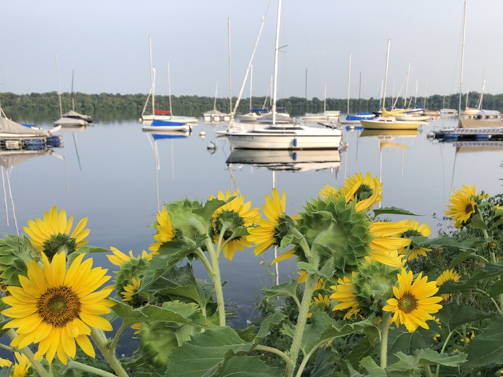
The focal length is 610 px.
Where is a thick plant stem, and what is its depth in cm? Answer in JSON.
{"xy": [296, 346], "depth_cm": 60.9}
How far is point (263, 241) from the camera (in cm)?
62.3
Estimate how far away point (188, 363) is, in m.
0.593
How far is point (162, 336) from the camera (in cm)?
61.5
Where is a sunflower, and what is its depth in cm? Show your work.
Pixel: (58, 306)
Opposite edges: (13, 346), (100, 268)
Size in the image = sqrt((100 - 13)**2 + (346 - 268)**2) = 117 px
True size ~ 11.4 cm
Distance from the camera = focal length * true size / size in the image = 610 * 11.4 / 117 = 59.4 cm
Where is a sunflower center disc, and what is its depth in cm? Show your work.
Pixel: (59, 305)
Opposite edges: (38, 309), (79, 302)
Size in the image = sqrt((79 - 38)**2 + (309 - 302)**2) = 42 px
True size ~ 4.2 cm
Distance from the camera = focal length * true size / size in the image = 610 * 4.2 / 42 = 61.0 cm
